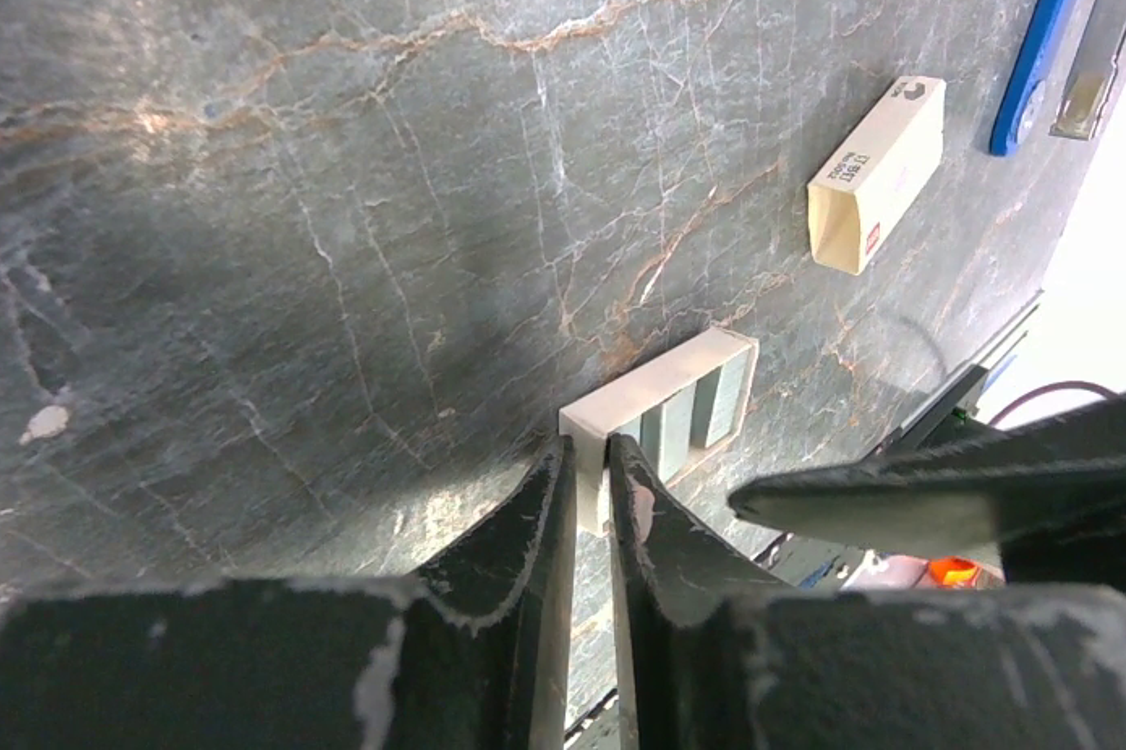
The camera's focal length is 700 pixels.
Could you estimate how far the cream box is from the camera? Round it. Don't use digits. Nineteen centimetres.
What would the cream box measure tip to tip? Round it. Don't use digits. Six centimetres.
How far are the staple tray seen at (665, 397) and the cream box seen at (872, 177) from each other? Round it. Don't use digits. Nine centimetres.
